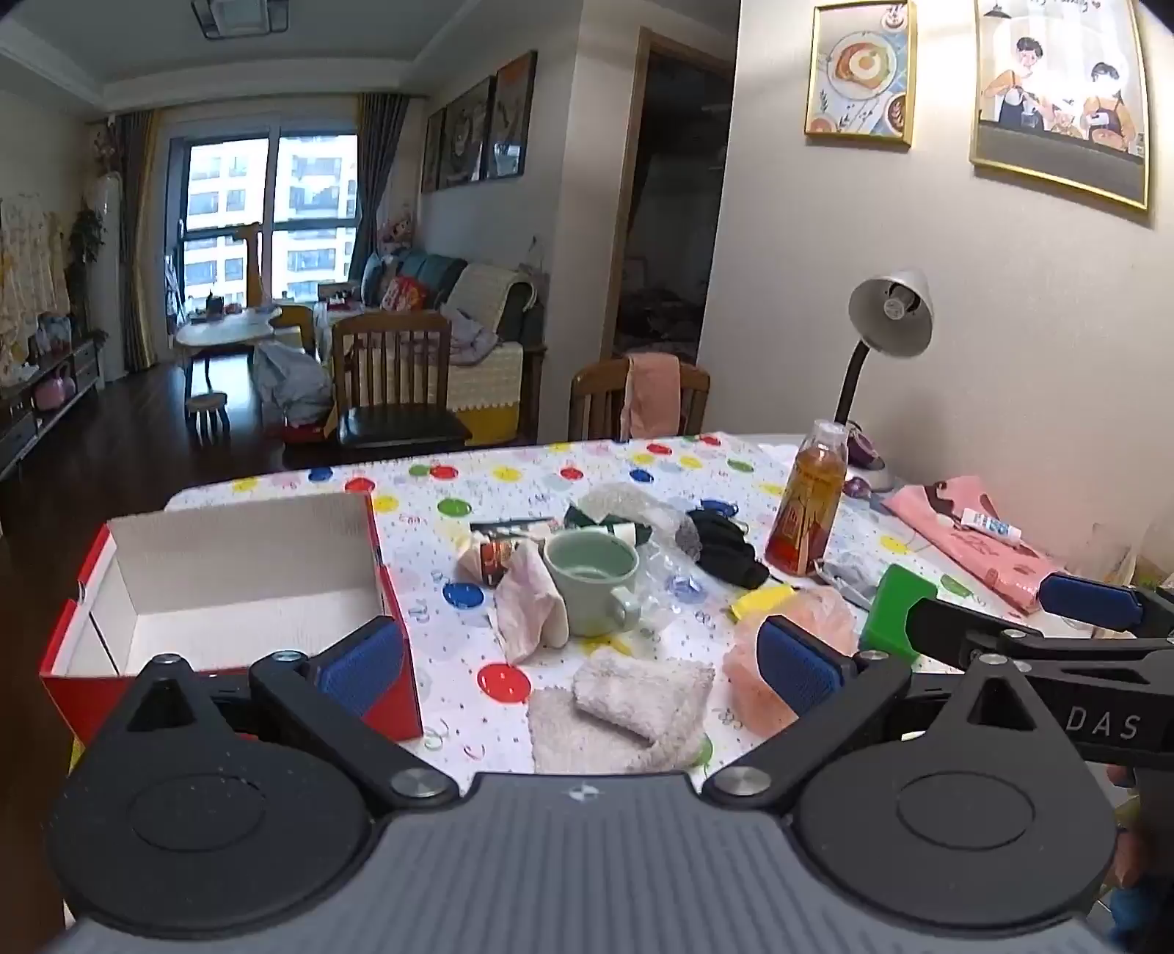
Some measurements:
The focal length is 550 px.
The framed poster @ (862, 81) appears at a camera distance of 0.829m.
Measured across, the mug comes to 0.066m.
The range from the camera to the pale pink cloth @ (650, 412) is 1.434m.
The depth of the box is 0.447m.
